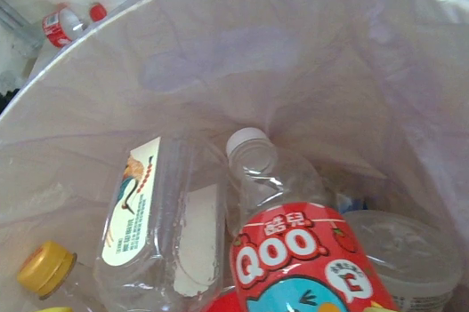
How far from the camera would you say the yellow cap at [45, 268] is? roughly 194 mm
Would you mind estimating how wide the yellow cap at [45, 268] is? roughly 25 mm
